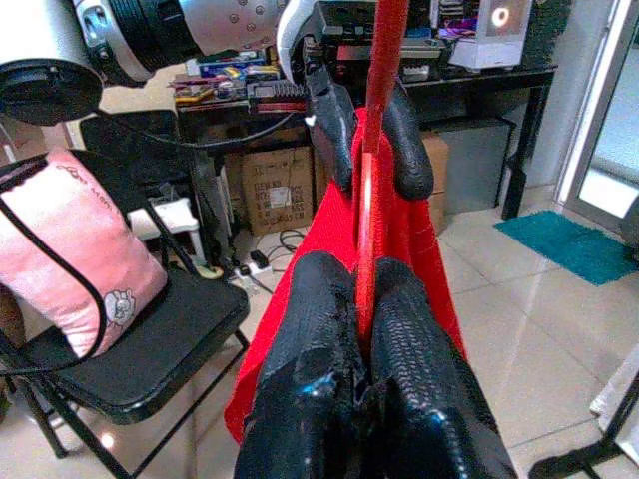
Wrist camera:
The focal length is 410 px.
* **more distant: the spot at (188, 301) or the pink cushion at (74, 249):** The spot at (188, 301).
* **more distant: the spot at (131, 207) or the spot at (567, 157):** The spot at (567, 157).
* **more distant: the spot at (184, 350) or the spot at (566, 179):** The spot at (566, 179).
